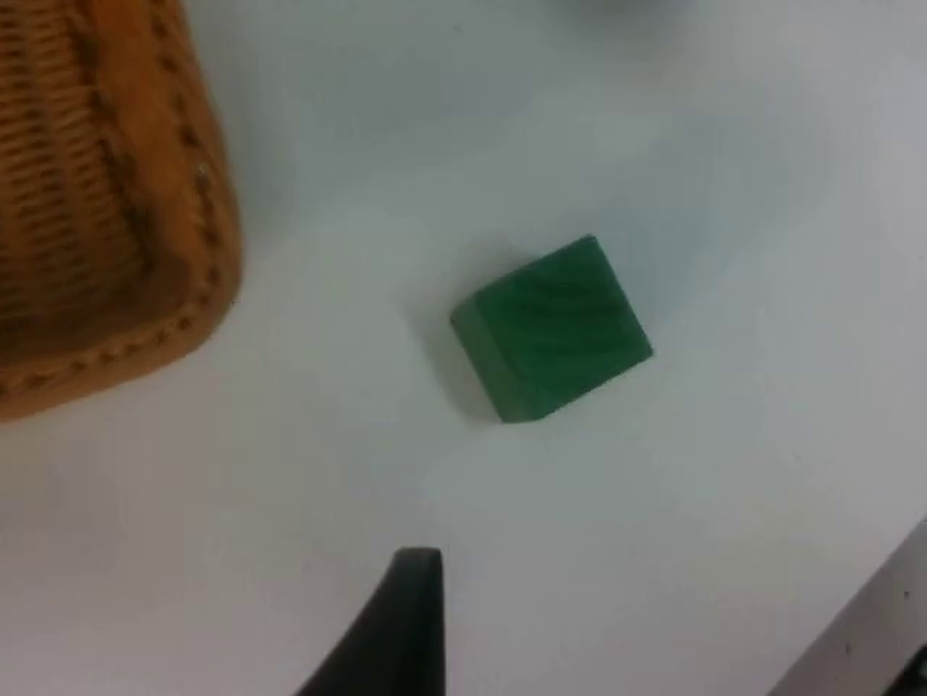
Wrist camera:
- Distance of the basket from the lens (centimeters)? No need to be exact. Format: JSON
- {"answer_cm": 31}
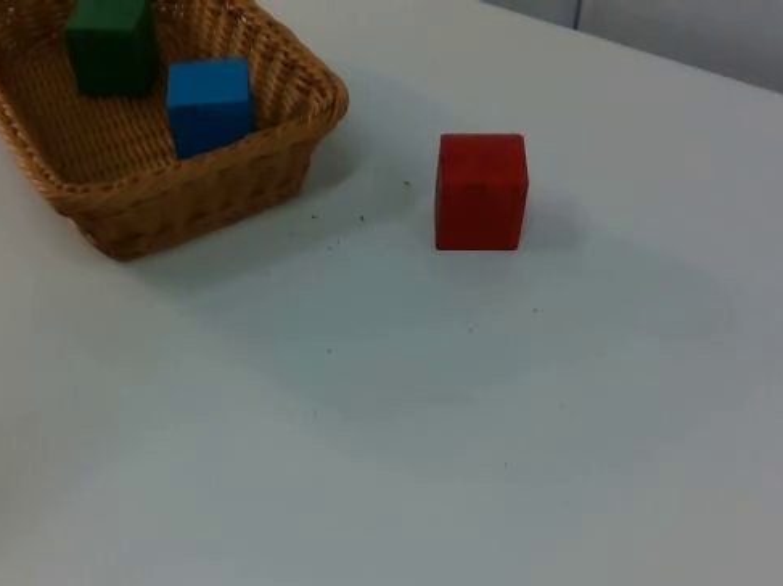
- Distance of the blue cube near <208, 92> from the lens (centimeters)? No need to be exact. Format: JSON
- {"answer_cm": 60}
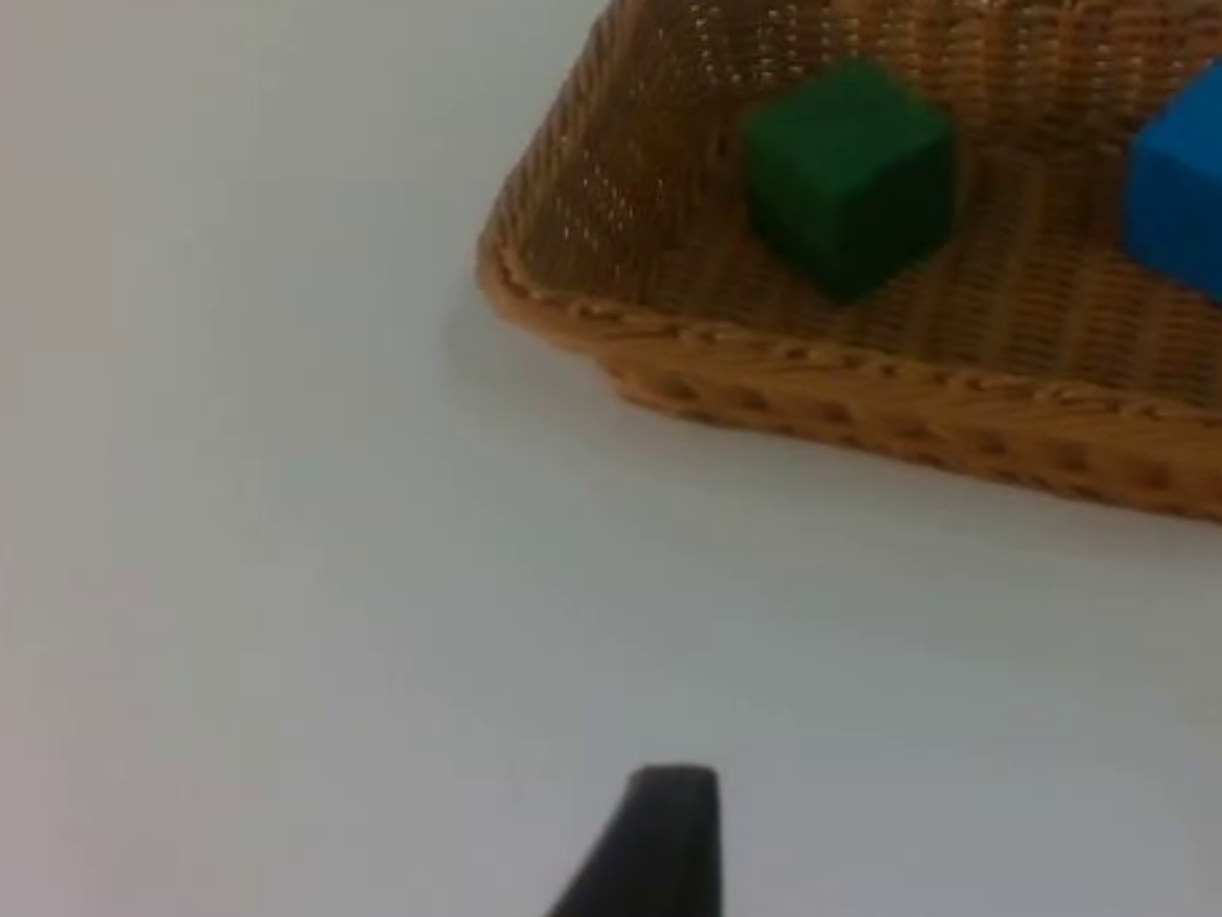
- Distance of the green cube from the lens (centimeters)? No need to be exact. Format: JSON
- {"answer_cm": 50}
